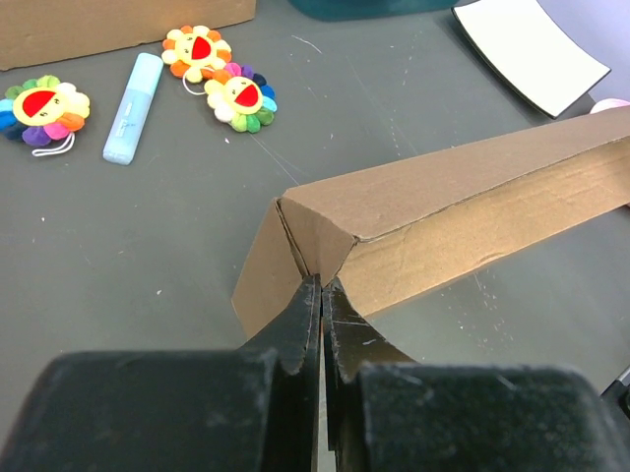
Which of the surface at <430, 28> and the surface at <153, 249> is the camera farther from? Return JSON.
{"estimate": "surface at <430, 28>"}
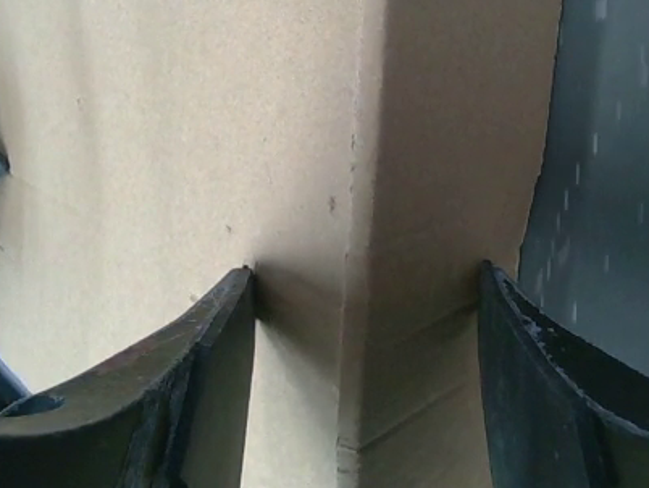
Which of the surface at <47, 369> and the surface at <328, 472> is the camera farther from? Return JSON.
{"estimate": "surface at <47, 369>"}
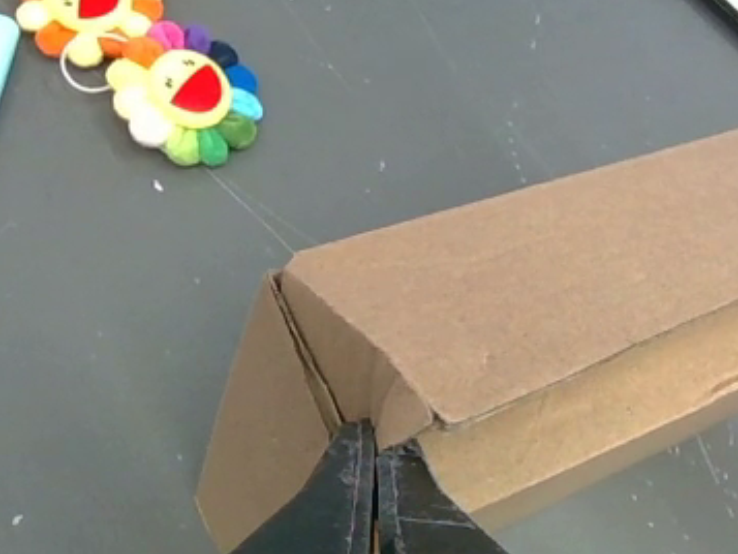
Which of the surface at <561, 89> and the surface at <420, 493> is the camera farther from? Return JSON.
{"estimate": "surface at <561, 89>"}
